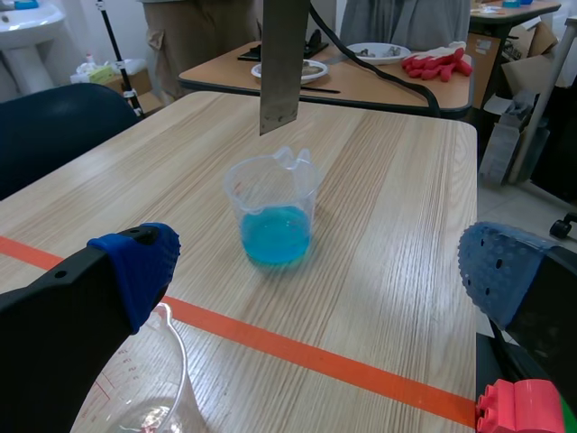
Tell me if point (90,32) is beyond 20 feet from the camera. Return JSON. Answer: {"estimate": false}
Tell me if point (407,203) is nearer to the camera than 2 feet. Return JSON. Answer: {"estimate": true}
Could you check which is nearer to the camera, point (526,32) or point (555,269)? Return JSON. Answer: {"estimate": "point (555,269)"}
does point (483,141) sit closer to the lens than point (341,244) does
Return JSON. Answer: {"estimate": false}
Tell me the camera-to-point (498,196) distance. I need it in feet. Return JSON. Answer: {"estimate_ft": 5.7}
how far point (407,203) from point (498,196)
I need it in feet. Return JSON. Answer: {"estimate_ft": 5.2}
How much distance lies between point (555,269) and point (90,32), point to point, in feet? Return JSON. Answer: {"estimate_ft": 8.4}
